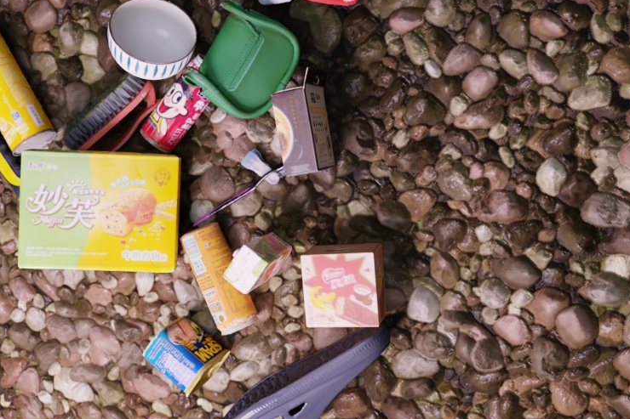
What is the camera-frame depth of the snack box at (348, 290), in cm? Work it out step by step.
Edge pixels: (302, 286), (384, 286)
Real span across the line of sight ~ 10.5 cm
Span in the image = 384 - 302 = 82 px
Focal length ~ 780 px
Distance = focal length * real span / span in the image = 780 * 10.5 / 82 = 99.9 cm
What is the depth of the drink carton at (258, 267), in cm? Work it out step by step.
Edge pixels: (227, 282), (286, 242)
Real span across the line of sight ~ 9.1 cm
Span in the image = sqrt((286 - 227)**2 + (282 - 242)**2) = 71 px
Distance = focal length * real span / span in the image = 780 * 9.1 / 71 = 100.0 cm
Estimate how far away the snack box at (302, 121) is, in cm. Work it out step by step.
Edge pixels: (306, 67), (322, 170)
Real span across the line of sight ~ 13.0 cm
Span in the image = sqrt((322 - 306)**2 + (170 - 67)**2) = 104 px
Distance = focal length * real span / span in the image = 780 * 13.0 / 104 = 97.5 cm
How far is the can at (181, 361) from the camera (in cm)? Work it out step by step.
Edge pixels: (158, 333), (210, 377)
Real span across the line of sight ~ 9.3 cm
Span in the image = sqrt((210 - 158)**2 + (377 - 333)**2) = 68 px
Distance = focal length * real span / span in the image = 780 * 9.3 / 68 = 106.7 cm
